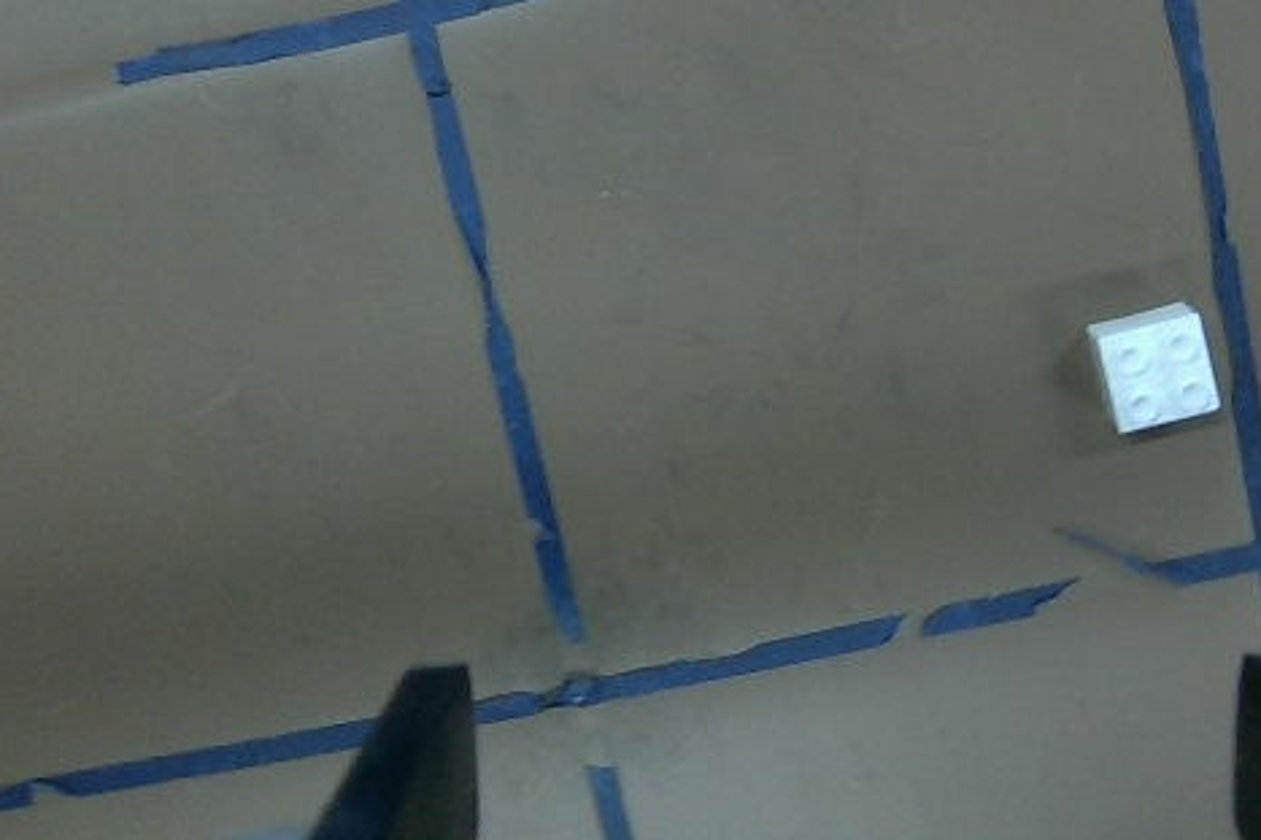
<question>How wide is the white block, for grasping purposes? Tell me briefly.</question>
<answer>0.033m or so.</answer>
